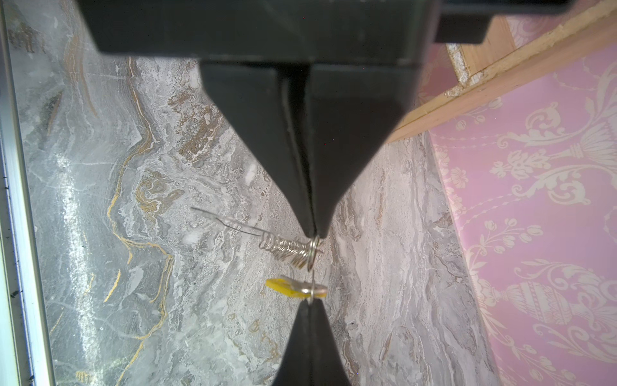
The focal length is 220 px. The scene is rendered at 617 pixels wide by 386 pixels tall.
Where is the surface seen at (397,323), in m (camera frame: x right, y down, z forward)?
(0.166, 0.239, 0.410)

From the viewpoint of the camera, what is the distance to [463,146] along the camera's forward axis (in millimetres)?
536

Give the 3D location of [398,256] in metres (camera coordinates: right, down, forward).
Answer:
(0.179, 0.130, 0.442)

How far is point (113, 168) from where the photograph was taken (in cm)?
25.5

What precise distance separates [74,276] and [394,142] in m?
0.55

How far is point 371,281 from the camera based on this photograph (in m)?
0.40

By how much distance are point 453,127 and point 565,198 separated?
24.4 centimetres

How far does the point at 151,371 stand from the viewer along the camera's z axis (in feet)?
0.78

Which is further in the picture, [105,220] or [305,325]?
[105,220]

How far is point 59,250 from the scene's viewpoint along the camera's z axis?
223 mm

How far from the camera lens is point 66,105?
0.25 m

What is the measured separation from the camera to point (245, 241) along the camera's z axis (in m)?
0.31

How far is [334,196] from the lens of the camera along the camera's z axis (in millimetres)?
68

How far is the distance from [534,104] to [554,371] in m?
0.52

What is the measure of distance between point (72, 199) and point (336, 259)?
13.77 inches

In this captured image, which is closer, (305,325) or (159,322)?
(305,325)

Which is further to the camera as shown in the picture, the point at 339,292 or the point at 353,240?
the point at 353,240

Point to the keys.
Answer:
(290, 287)
